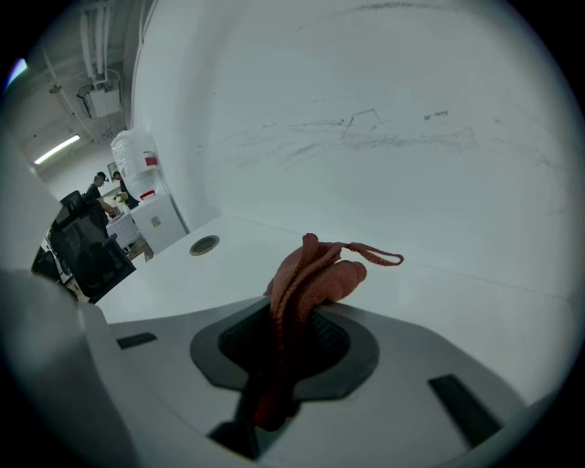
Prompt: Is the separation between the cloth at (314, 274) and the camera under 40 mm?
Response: no

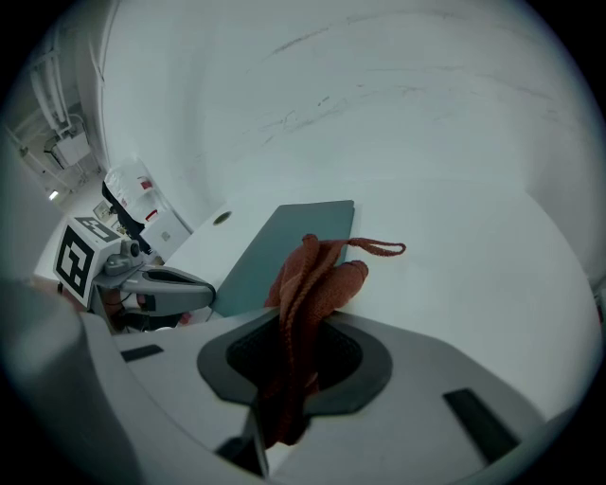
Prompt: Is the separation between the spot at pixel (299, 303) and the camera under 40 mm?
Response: no

